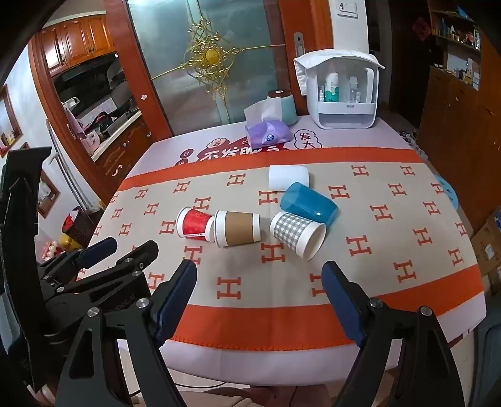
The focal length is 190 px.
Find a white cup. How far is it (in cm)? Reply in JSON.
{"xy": [288, 177], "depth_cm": 43.9}
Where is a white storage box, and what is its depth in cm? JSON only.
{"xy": [343, 93], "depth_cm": 55.4}
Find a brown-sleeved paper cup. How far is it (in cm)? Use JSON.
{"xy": [237, 228], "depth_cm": 36.2}
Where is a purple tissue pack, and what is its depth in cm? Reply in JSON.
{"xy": [267, 134], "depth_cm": 59.5}
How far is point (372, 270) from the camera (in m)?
0.314
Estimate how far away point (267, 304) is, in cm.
31.4
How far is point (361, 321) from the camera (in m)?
0.066
